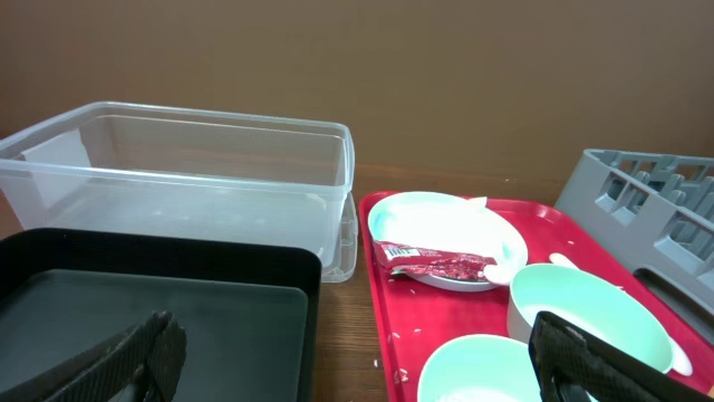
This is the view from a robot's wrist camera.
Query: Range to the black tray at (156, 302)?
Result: 30.9 centimeters
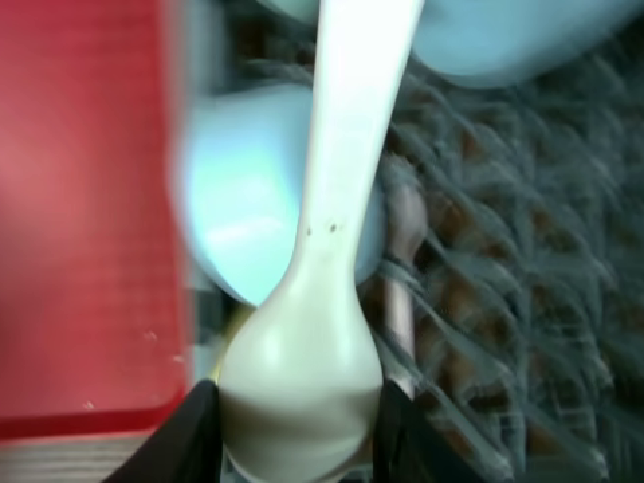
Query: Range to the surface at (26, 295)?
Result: 29.8 centimeters
